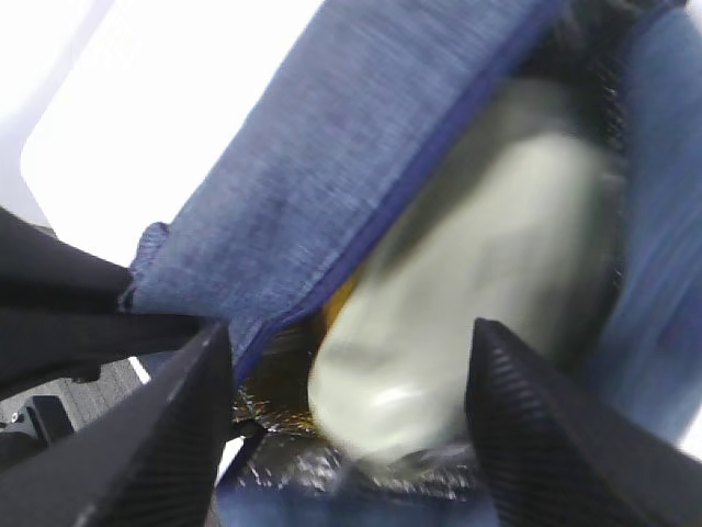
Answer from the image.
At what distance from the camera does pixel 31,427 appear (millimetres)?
431 millimetres.
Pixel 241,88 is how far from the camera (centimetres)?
43.7 centimetres.
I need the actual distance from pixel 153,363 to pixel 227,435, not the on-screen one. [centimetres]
7.3 centimetres.
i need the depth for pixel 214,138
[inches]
17.4 inches.
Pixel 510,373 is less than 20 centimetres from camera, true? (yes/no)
Yes.
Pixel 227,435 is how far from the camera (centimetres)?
11.5 centimetres.
